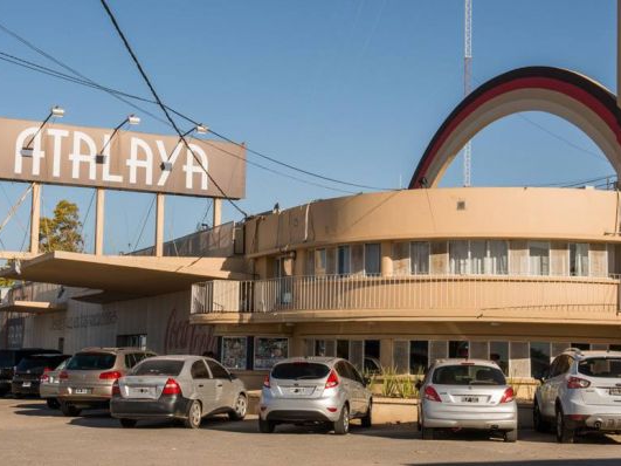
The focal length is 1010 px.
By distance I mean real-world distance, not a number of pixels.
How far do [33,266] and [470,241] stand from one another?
558 inches

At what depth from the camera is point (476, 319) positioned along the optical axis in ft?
85.0

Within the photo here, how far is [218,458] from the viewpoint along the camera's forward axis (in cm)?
1501

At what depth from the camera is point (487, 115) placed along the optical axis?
33.2 metres

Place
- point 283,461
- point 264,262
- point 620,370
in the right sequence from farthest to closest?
point 264,262
point 620,370
point 283,461

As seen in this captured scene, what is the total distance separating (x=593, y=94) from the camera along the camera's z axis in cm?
2755

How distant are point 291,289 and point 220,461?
15.6 meters

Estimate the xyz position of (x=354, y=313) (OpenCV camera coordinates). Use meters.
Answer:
(1.19, 2.15, 27.23)

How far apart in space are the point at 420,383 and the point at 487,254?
7947 mm

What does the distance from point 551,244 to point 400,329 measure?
466cm

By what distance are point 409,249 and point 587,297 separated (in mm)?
4887

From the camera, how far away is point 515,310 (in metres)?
25.9

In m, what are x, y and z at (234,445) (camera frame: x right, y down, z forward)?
(-1.29, 3.60, 17.16)

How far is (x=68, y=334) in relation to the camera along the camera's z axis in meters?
54.2

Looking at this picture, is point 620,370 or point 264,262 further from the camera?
point 264,262

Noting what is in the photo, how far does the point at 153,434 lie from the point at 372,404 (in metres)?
5.87

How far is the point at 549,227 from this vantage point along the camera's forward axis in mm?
26428

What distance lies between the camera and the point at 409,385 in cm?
2599

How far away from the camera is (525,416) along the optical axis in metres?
22.8

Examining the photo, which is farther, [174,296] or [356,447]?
[174,296]

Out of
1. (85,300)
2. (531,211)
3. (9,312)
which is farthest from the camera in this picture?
(9,312)

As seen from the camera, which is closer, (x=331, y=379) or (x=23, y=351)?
(x=331, y=379)

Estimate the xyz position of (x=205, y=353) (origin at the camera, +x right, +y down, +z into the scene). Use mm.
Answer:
(-3291, 3748, 31685)
